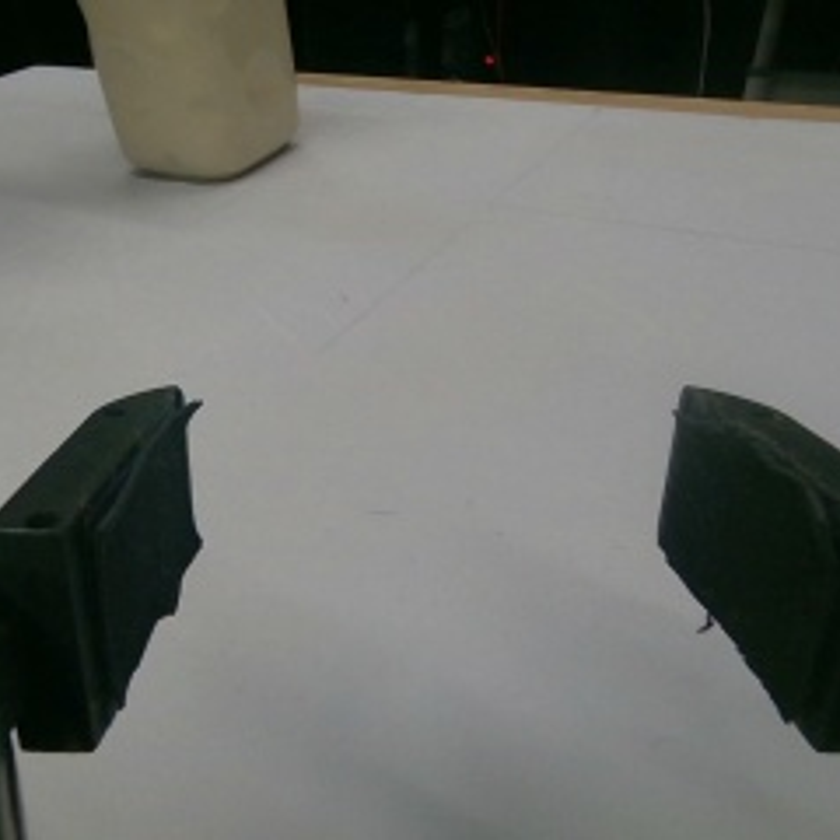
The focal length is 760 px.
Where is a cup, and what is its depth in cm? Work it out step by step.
Position in the image: (190, 78)
Edge pixels: (103, 91), (295, 91)
Span in the image = 295 - 103 = 192 px
Real span: about 9.6 cm
Depth = focal length * real span / span in the image = 760 * 9.6 / 192 = 38.0 cm
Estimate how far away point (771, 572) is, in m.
0.079
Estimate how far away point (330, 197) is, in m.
0.358
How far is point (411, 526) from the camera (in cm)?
18.4
